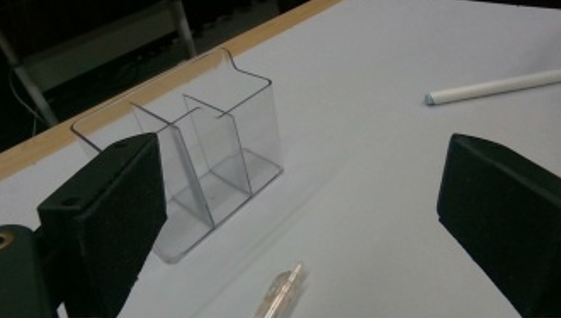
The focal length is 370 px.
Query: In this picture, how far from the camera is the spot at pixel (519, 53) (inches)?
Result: Approx. 17.0 inches.
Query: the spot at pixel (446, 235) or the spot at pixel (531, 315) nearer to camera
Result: The spot at pixel (531, 315).
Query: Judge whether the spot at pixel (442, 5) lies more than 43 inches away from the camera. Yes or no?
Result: No.
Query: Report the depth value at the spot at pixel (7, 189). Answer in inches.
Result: Approx. 14.3 inches.
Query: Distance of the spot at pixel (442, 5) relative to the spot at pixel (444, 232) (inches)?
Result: Approx. 17.9 inches.
